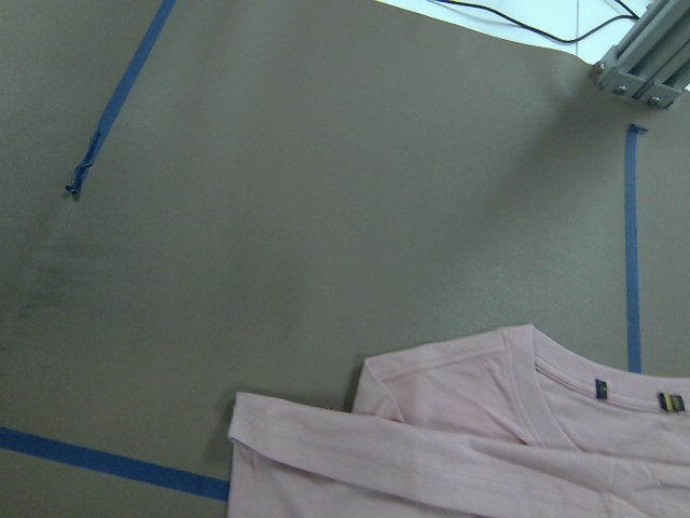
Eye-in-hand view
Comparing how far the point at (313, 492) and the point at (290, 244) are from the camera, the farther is the point at (290, 244).
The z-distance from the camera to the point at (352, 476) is 11 inches.
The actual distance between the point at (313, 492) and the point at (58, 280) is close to 8 inches.
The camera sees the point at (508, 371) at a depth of 13 inches.
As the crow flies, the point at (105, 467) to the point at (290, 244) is 7 inches.
